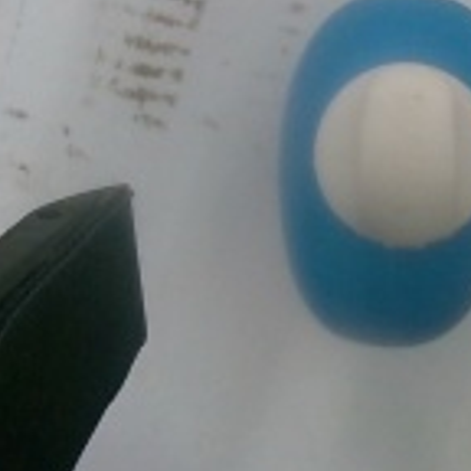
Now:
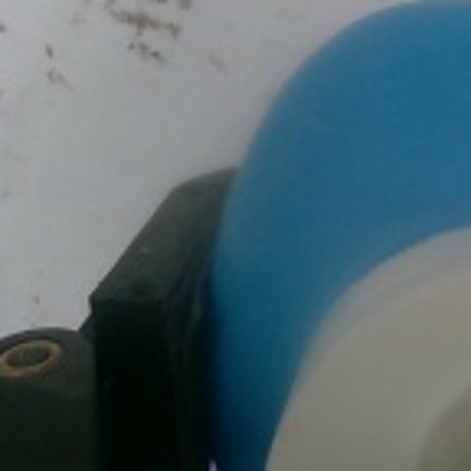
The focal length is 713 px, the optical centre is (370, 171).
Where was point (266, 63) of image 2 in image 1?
[252, 119]
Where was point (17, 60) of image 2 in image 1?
[40, 141]
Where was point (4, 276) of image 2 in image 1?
hidden
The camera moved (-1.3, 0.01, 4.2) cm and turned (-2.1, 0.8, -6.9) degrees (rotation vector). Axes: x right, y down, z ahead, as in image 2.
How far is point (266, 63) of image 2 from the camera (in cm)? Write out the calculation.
Same point in image 1: (252, 119)
Lens distortion: small
Without the rotation = (252, 119) rotated by (2.1, -0.8, 6.9) degrees = (250, 78)
Disparity in x = 250 − 266 = -16 px
Pixels from centre = 250 − 370 = -120 px
Depth = (focal length × move right − pixels from centre × move ahead) ÷ disparity = (713 × (-1.3) − (-120) × 4.2) ÷ (-16) = (-926.9 − (-504)) ÷ (-16) = -422.9 ÷ (-16) = 26.4 cm
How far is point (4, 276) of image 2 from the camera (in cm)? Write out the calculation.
Same point in image 1: hidden, so can't triangulate
Estimated depth ≈ 28.0 cm
